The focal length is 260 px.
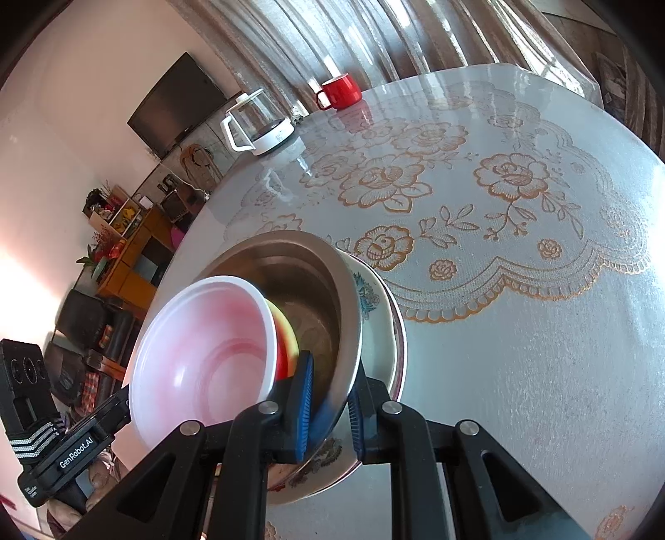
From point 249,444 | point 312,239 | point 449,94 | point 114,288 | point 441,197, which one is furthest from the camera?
point 114,288

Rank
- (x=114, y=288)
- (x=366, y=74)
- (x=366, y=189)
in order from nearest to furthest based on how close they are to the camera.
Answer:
(x=366, y=189), (x=366, y=74), (x=114, y=288)

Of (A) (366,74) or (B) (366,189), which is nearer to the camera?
(B) (366,189)

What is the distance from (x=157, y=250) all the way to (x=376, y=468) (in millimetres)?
3231

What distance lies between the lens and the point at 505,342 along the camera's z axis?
0.13 metres

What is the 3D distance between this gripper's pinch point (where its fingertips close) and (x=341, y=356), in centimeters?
2.9

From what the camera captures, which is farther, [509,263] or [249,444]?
[509,263]

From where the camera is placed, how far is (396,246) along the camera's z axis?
21.2 cm

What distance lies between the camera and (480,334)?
0.14m

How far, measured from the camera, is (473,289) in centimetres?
15.7

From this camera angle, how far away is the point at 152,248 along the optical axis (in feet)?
8.25

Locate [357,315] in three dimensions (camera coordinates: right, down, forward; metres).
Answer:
(0.014, 0.011, 0.110)

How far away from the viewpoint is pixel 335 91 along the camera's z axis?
50.3 cm

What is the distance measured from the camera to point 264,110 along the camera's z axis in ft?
1.67

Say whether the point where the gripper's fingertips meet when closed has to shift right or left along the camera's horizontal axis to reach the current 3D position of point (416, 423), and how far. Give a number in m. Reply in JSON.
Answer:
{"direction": "right", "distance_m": 0.026}

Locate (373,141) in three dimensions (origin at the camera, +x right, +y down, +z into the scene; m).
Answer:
(0.074, -0.235, 0.351)

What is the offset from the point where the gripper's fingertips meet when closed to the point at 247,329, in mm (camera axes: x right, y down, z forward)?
(-51, -12, 25)

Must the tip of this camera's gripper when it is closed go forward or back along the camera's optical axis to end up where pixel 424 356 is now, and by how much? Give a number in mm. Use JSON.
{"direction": "forward", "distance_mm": 22}

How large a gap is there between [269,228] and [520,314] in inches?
12.20

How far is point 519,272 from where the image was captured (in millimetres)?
143

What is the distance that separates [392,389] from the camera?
11.6 centimetres

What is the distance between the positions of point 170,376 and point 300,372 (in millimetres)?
107

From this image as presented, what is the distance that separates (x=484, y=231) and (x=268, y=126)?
1.937ft

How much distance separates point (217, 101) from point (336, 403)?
220.5 cm

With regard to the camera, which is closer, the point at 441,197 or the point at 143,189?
the point at 441,197

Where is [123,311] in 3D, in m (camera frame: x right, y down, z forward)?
(-2.012, 0.210, 1.936)

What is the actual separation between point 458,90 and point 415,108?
0.12 m
